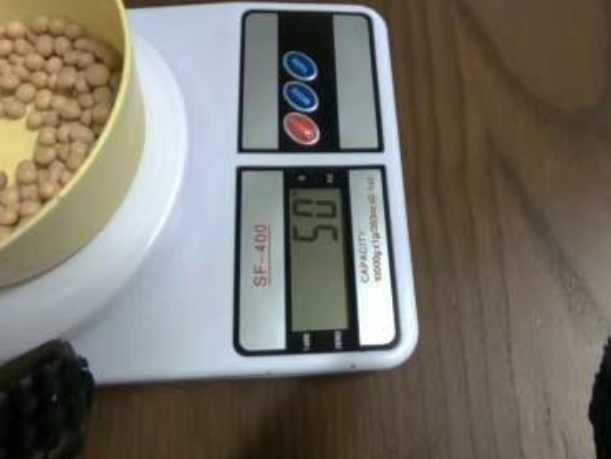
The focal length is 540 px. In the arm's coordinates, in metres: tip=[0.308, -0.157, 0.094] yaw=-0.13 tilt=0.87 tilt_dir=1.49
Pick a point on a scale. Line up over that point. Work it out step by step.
Scale: pixel (186, 272)
Going straight down, the gripper lands at: (361, 402)
Error right in the image ≈ -0.059 m
Error up in the image ≈ 0.041 m
Image right, in the arm's axes = (cos(yaw), sin(yaw)) = (cos(-0.13), sin(-0.13)) = (0.992, -0.130)
Image up, in the arm's axes = (-sin(yaw), cos(yaw)) = (0.130, 0.992)
Move = error right × image right + error up × image up = -0.059 × (0.992, -0.130) + 0.041 × (0.130, 0.992) = (-0.053, 0.048) m
Goal = tip + move = (0.308, -0.157) + (-0.053, 0.048) = (0.255, -0.109) m
Length of the move = √((-0.053)² + 0.048²) = 0.072 m
Lined up to begin with (within 0.02 m)? 0.072 ≥ 0.02, so no
